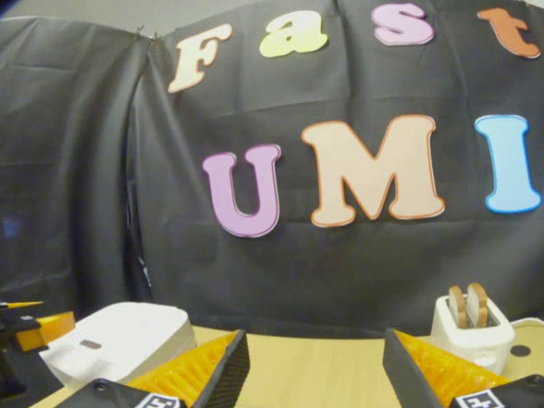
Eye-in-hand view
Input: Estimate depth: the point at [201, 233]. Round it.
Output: 0.90 m, roughly.
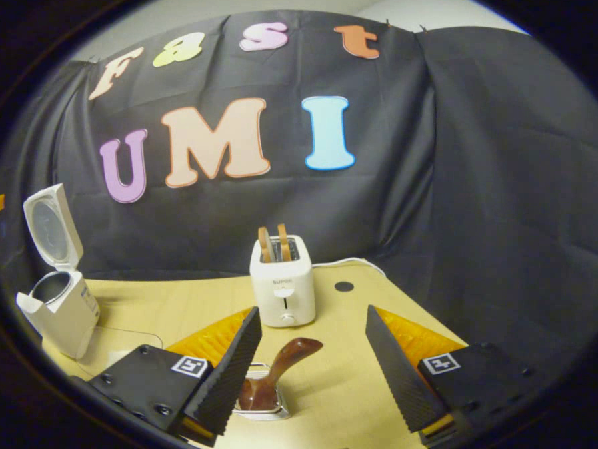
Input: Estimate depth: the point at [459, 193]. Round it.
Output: 0.62 m, roughly.
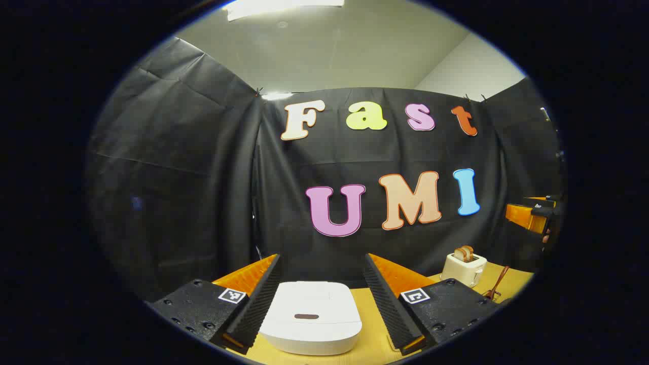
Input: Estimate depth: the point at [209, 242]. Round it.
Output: 0.48 m, roughly.
